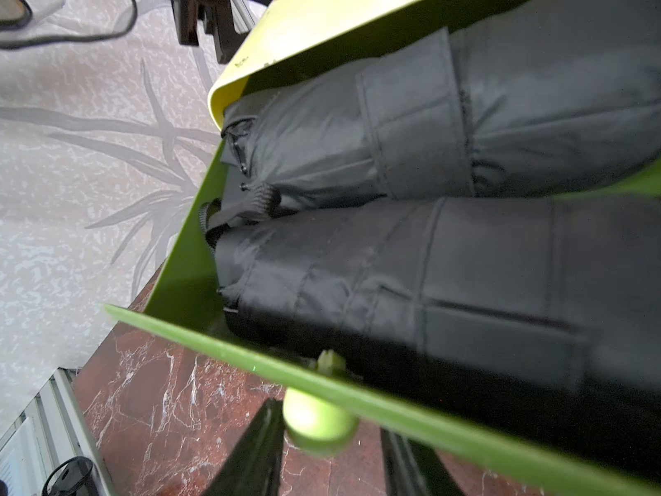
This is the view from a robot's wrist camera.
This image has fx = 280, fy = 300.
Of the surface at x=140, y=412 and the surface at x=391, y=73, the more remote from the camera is the surface at x=140, y=412.
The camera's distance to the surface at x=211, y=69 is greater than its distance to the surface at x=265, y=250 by 0.496 m.
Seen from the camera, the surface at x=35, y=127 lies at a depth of 0.428 m.
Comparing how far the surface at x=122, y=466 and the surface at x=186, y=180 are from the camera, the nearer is the surface at x=122, y=466.
